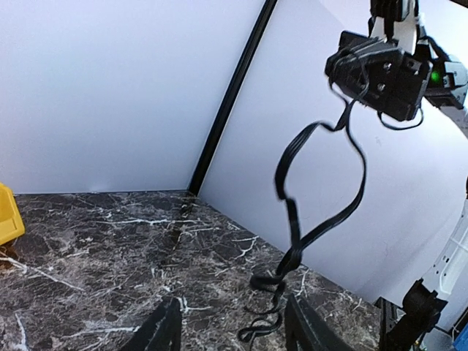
Please report the left/right offset of the yellow bin at 12,227 from the gripper. In inches, please. -> 12.4 inches to the left
How much farther forward along the gripper's axis is the yellow bin at 12,227 than the fingertips? In inches, please. -> 5.8 inches
